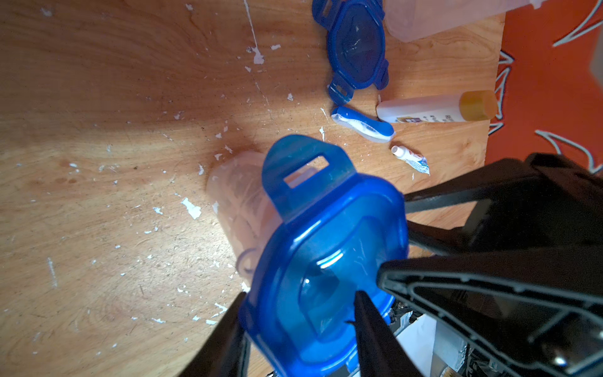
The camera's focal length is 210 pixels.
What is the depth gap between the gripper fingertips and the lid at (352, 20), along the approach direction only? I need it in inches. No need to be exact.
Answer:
About 8 inches
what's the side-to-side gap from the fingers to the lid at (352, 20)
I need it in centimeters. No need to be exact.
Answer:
5 centimeters to the right
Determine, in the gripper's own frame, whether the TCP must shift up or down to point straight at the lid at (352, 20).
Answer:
Up
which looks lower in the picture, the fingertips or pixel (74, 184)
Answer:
The fingertips
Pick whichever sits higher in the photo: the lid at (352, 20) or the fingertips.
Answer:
The lid at (352, 20)
